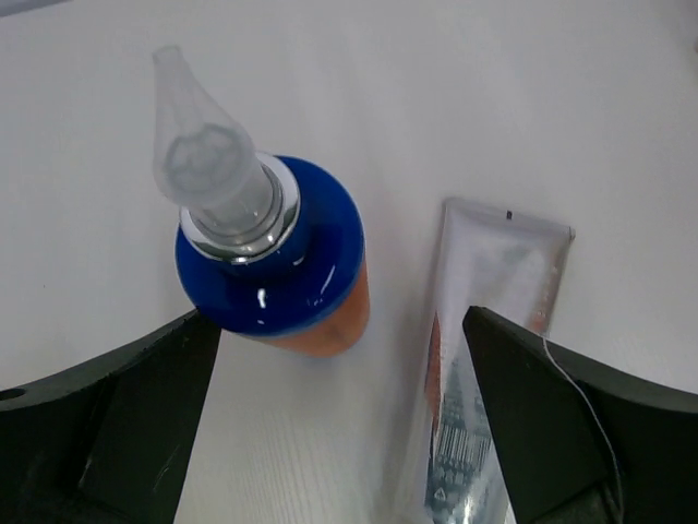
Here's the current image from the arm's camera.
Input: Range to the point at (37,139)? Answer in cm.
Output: Around 29.8 cm.
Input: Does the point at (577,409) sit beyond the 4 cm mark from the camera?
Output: Yes.
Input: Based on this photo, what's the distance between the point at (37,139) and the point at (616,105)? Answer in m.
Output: Around 0.393 m.
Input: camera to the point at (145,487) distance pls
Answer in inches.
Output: Around 3.8 in.
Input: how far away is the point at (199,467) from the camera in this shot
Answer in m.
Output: Around 0.234 m.
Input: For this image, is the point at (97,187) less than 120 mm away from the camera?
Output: No.
